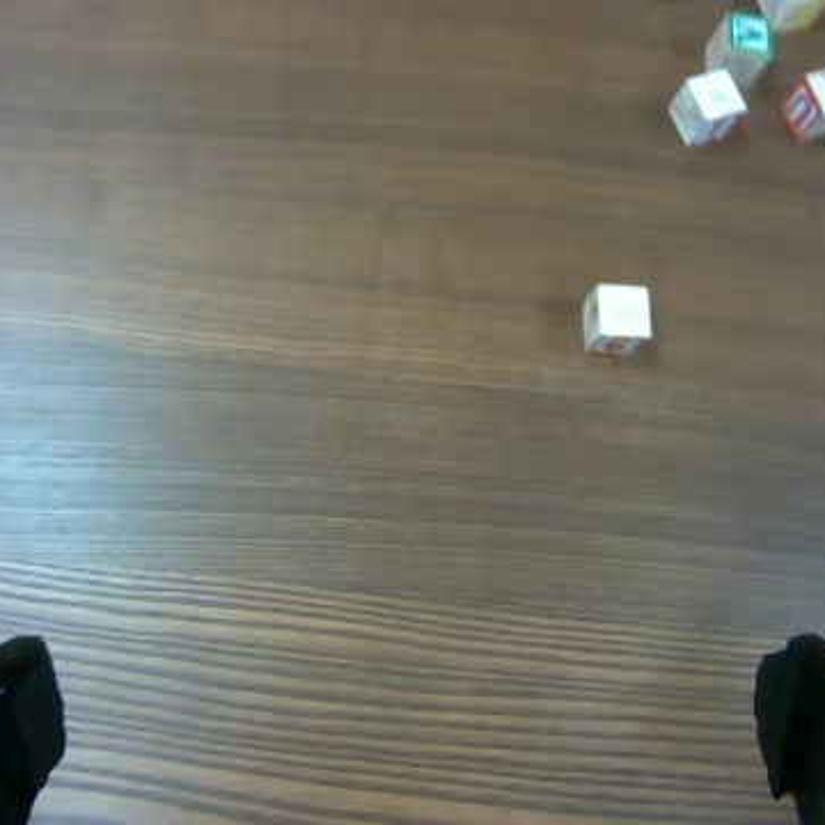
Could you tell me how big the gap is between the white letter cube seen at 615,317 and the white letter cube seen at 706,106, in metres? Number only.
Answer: 0.12
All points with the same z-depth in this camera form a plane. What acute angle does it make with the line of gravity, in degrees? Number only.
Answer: 75
